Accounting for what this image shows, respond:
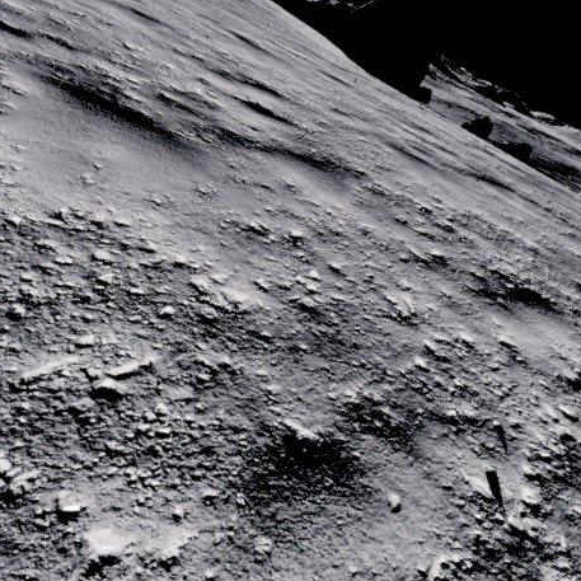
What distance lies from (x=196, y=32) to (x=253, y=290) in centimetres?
621

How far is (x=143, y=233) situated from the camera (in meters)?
2.01

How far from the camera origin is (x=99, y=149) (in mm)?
2478

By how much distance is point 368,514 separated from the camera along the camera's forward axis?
1294 millimetres

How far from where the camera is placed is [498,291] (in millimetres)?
3136

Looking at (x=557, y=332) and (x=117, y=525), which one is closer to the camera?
(x=117, y=525)

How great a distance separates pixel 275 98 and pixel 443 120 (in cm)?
779

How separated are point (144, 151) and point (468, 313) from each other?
7.77 ft

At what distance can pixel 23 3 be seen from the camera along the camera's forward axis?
4139mm

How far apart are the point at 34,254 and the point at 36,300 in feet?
0.85

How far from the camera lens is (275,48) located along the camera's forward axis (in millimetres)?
8538

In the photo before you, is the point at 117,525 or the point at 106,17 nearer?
the point at 117,525

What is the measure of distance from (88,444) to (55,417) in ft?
0.41

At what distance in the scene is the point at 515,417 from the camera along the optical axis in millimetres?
1977

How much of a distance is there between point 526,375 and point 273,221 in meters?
1.80

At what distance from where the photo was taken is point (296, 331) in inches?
73.6

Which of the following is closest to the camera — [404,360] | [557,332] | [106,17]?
[404,360]

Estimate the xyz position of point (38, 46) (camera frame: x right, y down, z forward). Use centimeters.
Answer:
(-200, -195, 339)

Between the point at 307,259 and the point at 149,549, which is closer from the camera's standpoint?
the point at 149,549

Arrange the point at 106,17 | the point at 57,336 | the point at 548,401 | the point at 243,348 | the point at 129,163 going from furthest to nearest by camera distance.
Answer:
1. the point at 106,17
2. the point at 129,163
3. the point at 548,401
4. the point at 243,348
5. the point at 57,336

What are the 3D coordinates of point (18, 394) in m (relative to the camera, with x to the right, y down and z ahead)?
(-0.77, 0.29, 1.20)

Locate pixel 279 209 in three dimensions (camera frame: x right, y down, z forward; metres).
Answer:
(-0.07, -0.56, 2.79)

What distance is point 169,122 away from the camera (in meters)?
3.23
